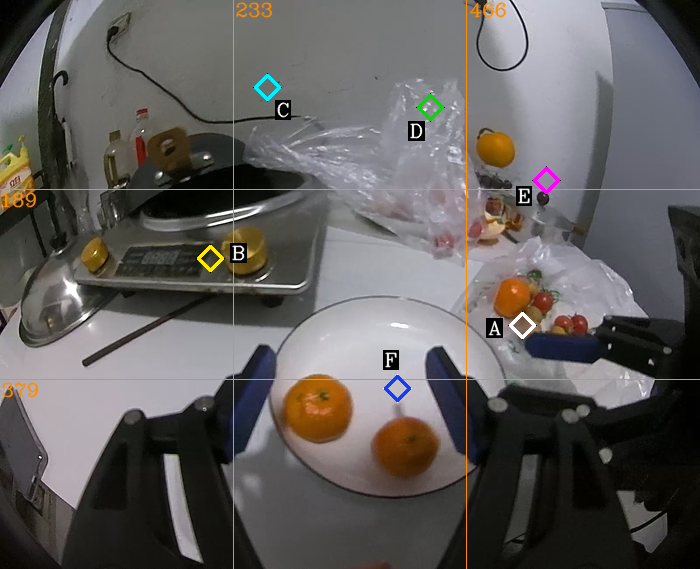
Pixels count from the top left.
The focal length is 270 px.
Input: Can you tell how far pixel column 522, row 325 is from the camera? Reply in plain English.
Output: Pixel column 522, row 325 appears at a camera distance of 25.1 centimeters.
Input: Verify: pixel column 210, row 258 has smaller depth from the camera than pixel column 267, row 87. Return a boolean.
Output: True
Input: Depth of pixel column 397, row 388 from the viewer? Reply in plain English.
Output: The distance between the lens and pixel column 397, row 388 is 19.9 centimeters.
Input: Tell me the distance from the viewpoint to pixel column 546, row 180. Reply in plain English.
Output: Relative to the camera, pixel column 546, row 180 sits at a depth of 65.3 centimeters.
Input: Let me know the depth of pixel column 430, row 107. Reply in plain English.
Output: The camera is separated from pixel column 430, row 107 by 31.3 centimeters.
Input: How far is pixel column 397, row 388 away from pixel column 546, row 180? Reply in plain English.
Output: Measured point to point, pixel column 397, row 388 and pixel column 546, row 180 are 86.8 centimeters apart.
